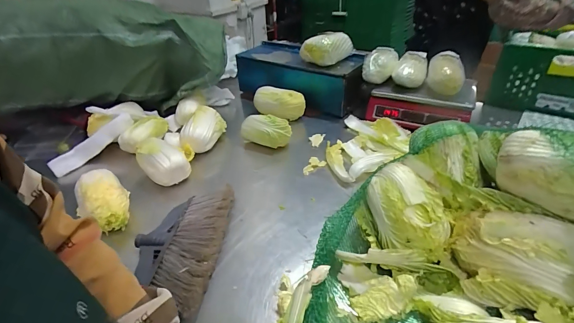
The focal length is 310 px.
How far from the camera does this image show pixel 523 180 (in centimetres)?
47.7

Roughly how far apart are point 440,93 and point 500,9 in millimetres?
437

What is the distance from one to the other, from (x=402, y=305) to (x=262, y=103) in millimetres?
756

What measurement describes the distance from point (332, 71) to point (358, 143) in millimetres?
256

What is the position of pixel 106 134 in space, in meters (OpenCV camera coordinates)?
(-0.537, -0.080, 0.896)

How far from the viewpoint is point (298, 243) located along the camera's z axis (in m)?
0.646

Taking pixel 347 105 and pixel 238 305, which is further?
pixel 347 105

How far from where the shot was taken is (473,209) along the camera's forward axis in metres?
0.545

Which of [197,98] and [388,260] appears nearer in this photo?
[388,260]

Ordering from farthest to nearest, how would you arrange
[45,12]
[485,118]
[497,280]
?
1. [485,118]
2. [45,12]
3. [497,280]

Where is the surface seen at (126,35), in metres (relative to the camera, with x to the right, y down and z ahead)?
(-0.484, -0.380, 0.908)

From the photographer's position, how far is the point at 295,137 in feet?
3.282

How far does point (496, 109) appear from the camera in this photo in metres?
1.108

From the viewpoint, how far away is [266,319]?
20.41 inches

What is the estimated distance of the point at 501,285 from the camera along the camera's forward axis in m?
0.484

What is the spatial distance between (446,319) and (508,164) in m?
0.252

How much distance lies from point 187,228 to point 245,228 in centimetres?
12.7

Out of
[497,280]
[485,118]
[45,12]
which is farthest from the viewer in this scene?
[485,118]

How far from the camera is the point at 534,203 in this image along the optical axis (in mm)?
486

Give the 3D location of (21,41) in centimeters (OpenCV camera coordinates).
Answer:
(-76.6, -34.7, 85.9)

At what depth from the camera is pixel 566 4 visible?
40.19 inches

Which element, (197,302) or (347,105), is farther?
(347,105)

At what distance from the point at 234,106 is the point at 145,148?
477 mm
